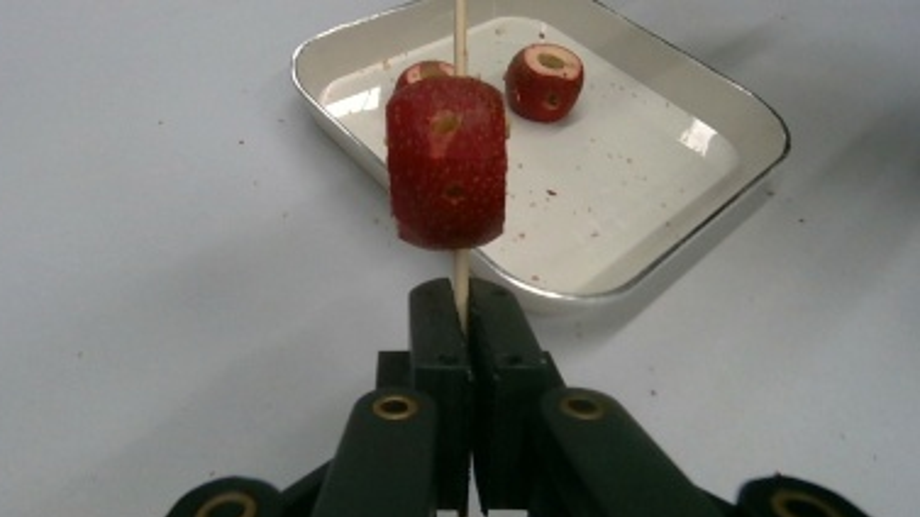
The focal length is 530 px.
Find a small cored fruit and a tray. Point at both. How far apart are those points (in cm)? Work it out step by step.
Small cored fruit: at (545, 76), depth ≈ 19.6 cm
Tray: at (633, 176), depth ≈ 19.9 cm
Gap across the image ≈ 5.0 cm
Depth gap = 19.9 - 19.6 = 0.3 cm
Distance = √(gap across the image² + depth gap²) = √(5.0² + 0.3²) = 5.0 cm
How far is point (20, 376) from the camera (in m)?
0.137
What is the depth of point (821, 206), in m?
0.204
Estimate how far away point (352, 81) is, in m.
0.217
